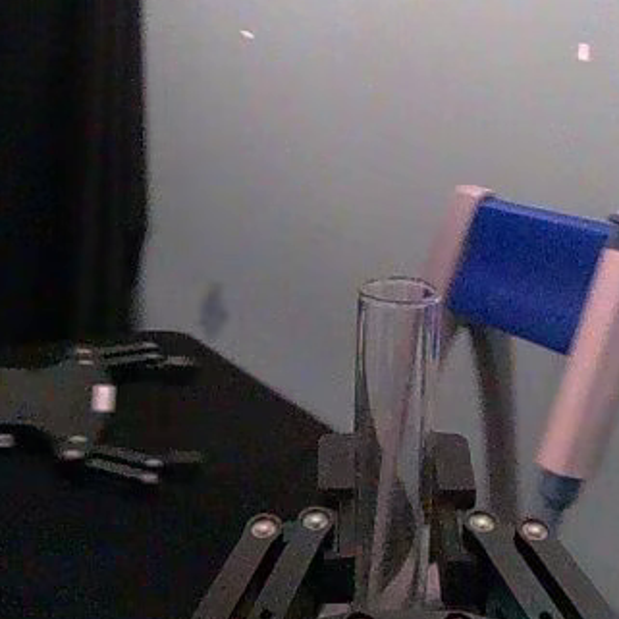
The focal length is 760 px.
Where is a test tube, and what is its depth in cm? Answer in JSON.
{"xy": [398, 477], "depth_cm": 14.2}
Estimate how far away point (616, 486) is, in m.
0.49
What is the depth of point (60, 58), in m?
1.00
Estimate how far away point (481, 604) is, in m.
0.13
